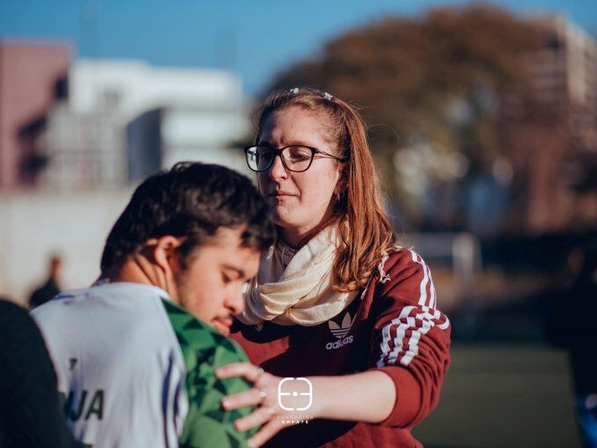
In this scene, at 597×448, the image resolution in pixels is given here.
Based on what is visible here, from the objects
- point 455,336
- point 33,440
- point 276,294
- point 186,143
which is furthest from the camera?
point 186,143

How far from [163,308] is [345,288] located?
0.85 m

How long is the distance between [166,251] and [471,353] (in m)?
17.4

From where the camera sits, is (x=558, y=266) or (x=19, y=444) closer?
(x=19, y=444)

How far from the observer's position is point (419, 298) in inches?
89.4

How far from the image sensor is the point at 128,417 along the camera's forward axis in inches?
60.8

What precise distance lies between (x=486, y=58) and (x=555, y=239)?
38.1 feet

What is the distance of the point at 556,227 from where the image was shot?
1543 inches

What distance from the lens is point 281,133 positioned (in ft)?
8.49

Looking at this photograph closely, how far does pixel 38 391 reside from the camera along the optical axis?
143 centimetres

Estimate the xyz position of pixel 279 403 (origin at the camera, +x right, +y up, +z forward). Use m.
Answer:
(-0.04, -0.35, 1.72)

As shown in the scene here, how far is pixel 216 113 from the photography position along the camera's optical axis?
36676mm

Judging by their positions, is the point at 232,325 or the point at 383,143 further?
the point at 383,143

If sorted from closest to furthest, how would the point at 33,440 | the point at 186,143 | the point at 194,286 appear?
the point at 33,440 → the point at 194,286 → the point at 186,143

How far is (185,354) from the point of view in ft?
5.15

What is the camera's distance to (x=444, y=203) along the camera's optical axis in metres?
43.8

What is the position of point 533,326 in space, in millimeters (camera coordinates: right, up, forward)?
(6184, -2701, 23194)

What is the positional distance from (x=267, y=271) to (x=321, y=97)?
55 cm

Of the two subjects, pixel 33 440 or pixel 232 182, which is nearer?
pixel 33 440

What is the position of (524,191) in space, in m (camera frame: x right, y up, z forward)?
(11.04, 1.60, 43.01)

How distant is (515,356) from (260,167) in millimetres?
15905

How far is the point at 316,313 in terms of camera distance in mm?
2418

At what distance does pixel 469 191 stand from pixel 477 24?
891 cm
